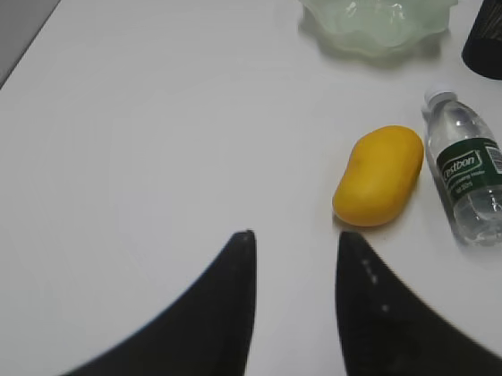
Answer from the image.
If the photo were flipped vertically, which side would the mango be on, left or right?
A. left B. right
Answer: B
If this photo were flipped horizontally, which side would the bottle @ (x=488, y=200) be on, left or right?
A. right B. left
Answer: B
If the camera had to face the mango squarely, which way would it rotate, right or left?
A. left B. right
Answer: B
